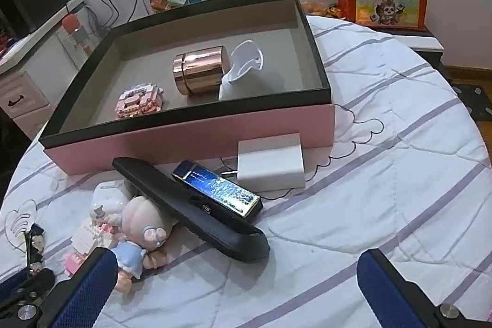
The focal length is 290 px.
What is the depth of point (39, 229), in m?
0.240
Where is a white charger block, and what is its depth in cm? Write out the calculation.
Location: (271, 161)
Opposite edges: (236, 171), (303, 161)
Apparent size = √((303 − 236)² + (171 − 161)²) = 68 px
Physical size ≈ 4.9 cm
Depth = focal length × physical size ÷ apparent size = 290 × 4.9 ÷ 68 = 20.9 cm
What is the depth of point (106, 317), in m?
0.181
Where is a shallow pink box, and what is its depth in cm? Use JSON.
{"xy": [193, 134], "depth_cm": 22.9}
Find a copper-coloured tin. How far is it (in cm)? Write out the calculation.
Location: (202, 73)
Opposite edges: (173, 77), (227, 67)
Apparent size = √((227 − 173)² + (77 − 67)²) = 55 px
Physical size ≈ 5.4 cm
Depth = focal length × physical size ÷ apparent size = 290 × 5.4 ÷ 55 = 28.5 cm
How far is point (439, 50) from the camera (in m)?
0.757
